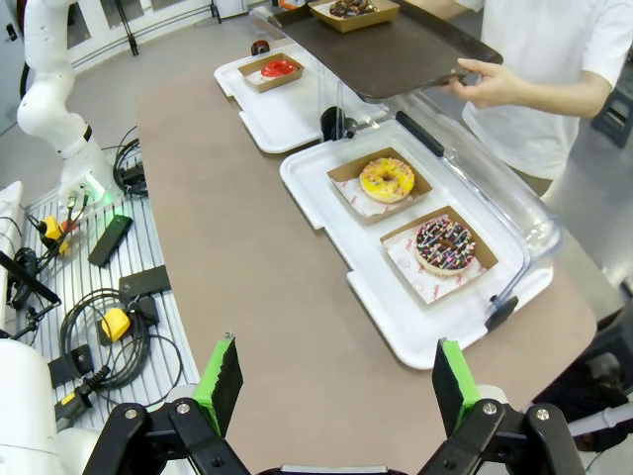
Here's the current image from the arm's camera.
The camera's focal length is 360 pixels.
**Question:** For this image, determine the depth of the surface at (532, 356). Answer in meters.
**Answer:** I'd estimate 0.450 m.

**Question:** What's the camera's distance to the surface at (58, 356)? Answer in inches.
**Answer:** Estimated at 25.1 in.

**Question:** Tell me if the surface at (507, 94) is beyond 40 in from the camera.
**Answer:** No.

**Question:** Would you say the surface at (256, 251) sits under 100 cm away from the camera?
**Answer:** Yes.

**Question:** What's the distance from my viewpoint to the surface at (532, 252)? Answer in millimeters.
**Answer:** Around 346 mm.

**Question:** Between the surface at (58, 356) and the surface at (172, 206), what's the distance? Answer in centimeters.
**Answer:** Looks like 44.6 cm.

